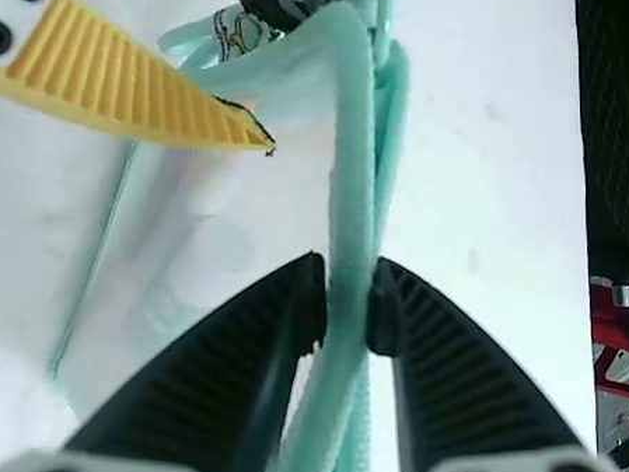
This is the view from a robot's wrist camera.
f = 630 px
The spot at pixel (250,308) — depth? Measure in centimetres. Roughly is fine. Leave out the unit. 11
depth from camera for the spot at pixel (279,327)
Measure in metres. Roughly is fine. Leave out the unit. 0.11
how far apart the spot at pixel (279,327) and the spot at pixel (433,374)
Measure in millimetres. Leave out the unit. 27
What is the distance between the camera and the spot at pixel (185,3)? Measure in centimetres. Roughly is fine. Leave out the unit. 27
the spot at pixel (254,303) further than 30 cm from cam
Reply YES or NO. NO
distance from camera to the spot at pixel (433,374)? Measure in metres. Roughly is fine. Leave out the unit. 0.10
